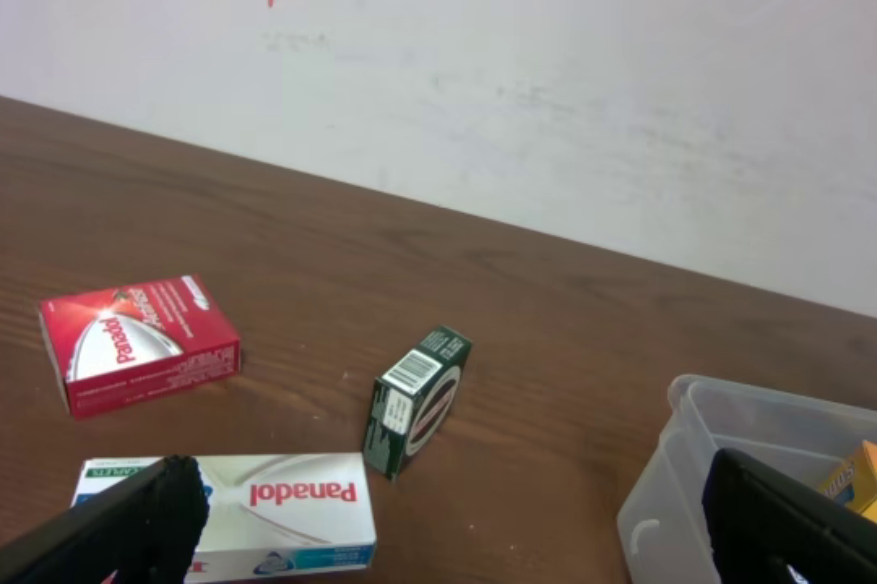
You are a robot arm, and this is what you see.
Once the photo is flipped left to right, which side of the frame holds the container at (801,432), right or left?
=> left
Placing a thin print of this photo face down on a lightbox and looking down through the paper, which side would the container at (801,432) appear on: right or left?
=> left
